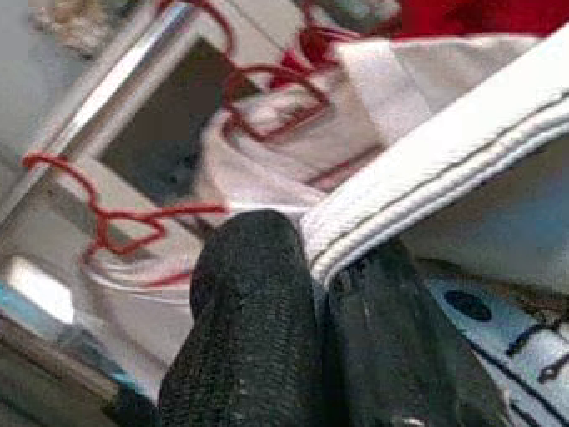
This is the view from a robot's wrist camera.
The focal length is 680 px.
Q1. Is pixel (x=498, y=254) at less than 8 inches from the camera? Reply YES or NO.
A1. YES

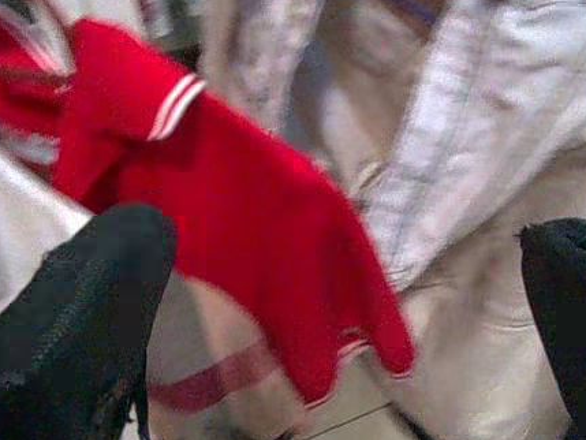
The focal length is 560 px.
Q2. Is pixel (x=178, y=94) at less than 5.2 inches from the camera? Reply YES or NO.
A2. NO

